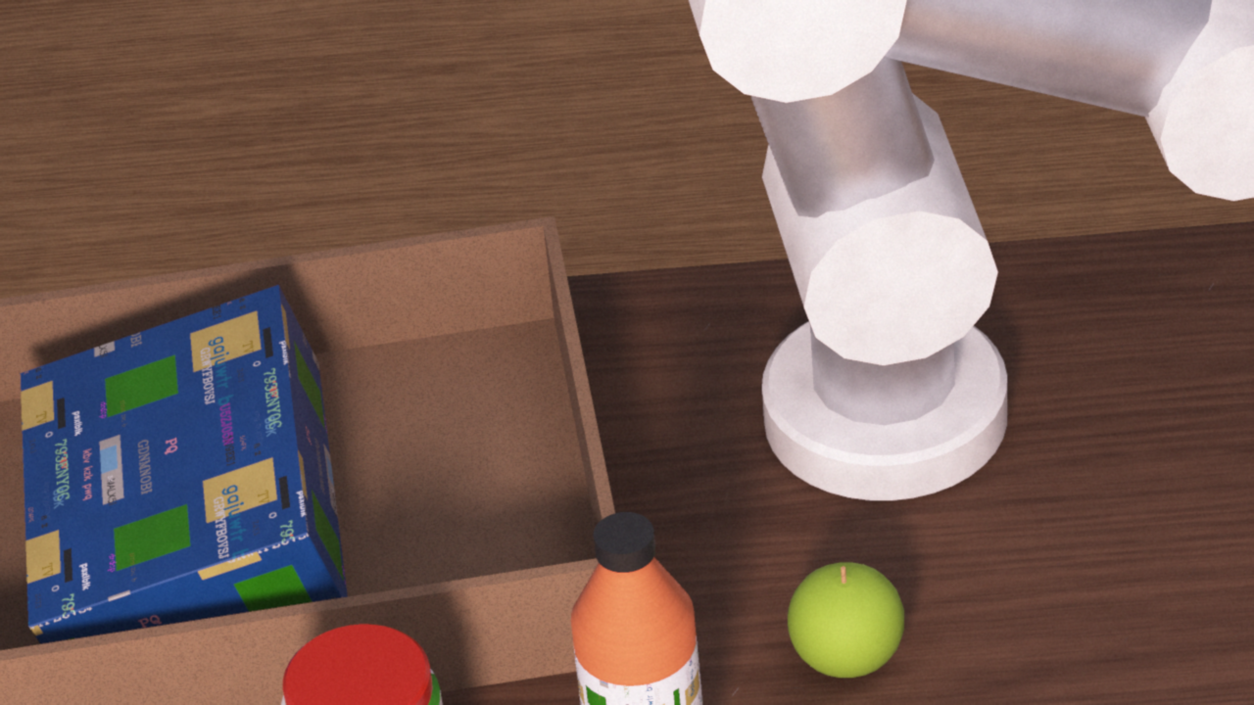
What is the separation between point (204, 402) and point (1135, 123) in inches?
70.14

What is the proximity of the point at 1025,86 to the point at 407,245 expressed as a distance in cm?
40.6

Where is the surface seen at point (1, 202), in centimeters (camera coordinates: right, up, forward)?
(-62.0, 14.9, 377.5)

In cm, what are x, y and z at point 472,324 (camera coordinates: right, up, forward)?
(-9.3, 1.7, 229.0)

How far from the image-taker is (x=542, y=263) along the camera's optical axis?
226.7cm

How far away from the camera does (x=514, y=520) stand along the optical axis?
85.28 inches

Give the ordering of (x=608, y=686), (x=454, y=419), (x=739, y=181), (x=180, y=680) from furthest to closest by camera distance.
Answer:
(x=739, y=181) > (x=454, y=419) > (x=180, y=680) > (x=608, y=686)

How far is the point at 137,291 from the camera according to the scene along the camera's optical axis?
2.237 metres

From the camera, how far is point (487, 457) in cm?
220.7

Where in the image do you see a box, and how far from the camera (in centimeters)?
(179, 476), 209.1 centimeters

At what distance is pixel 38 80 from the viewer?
3.922 metres

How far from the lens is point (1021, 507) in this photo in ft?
7.044

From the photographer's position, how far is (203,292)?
224.5cm

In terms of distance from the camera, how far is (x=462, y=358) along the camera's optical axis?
227.4cm

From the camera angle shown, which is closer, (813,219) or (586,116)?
(813,219)

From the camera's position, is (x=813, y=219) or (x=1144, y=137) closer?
(x=813, y=219)

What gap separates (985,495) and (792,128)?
27.0cm

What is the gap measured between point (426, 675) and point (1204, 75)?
52.9cm
